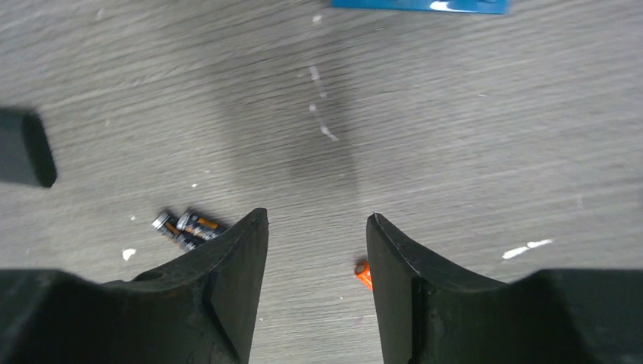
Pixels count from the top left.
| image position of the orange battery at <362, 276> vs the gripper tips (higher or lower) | Lower |
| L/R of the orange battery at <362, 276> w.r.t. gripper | Right |
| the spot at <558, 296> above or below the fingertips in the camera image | Below |
